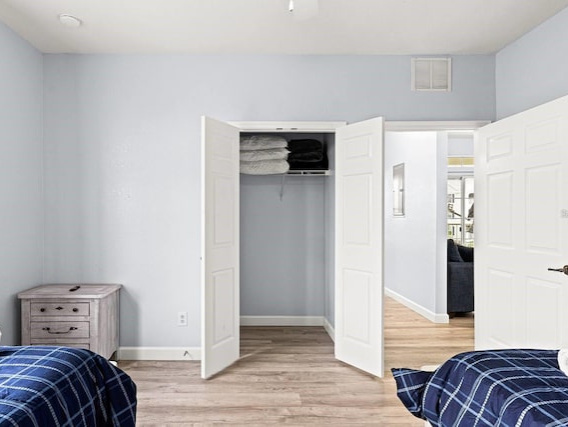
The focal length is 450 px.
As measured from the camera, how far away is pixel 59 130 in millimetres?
3912

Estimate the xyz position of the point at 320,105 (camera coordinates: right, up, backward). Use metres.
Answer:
(0.33, 0.95, -4.00)

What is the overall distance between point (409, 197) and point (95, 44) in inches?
173

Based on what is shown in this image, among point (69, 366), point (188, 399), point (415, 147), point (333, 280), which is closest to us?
point (69, 366)

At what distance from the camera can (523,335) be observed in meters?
3.15

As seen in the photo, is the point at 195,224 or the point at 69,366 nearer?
the point at 69,366

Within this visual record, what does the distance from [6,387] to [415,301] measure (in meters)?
5.28

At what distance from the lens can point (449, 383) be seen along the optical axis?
2.06 metres

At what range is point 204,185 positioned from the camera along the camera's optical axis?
347 centimetres

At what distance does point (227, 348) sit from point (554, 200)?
2.67 metres

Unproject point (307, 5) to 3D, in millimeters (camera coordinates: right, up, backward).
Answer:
(132, 1139, -2479)

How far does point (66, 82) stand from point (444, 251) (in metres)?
4.50

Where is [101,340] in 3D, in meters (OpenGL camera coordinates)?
(-1.42, -0.99, -3.51)

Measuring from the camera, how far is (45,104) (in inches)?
154

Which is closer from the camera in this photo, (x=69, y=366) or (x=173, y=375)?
(x=69, y=366)

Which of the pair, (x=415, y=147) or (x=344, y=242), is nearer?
(x=344, y=242)

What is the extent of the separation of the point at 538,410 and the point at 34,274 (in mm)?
3675

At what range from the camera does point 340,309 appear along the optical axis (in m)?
4.00

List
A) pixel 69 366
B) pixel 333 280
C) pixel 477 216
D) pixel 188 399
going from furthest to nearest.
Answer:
pixel 333 280
pixel 477 216
pixel 188 399
pixel 69 366

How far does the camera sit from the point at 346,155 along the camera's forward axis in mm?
3919

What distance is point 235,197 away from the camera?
154 inches

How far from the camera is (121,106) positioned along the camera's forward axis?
3926 millimetres

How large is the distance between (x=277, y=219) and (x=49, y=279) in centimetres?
244
